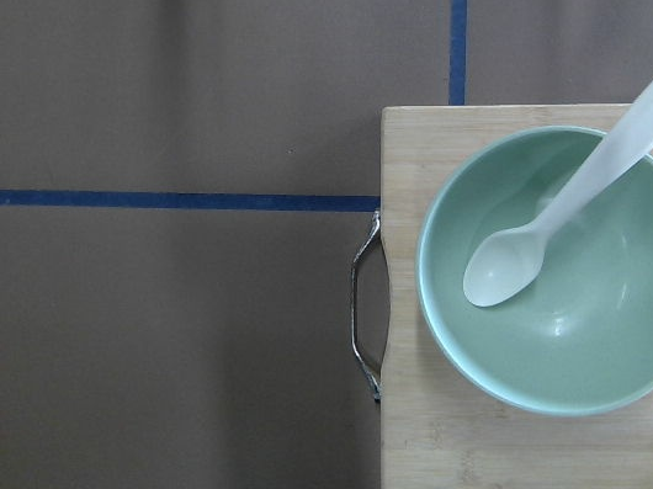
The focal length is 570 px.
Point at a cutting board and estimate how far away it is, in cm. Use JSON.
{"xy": [450, 436], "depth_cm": 33.7}
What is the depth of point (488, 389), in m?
0.268
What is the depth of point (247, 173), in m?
0.364
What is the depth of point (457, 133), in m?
0.344
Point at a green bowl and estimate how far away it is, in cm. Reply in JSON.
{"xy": [609, 319], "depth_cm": 30.0}
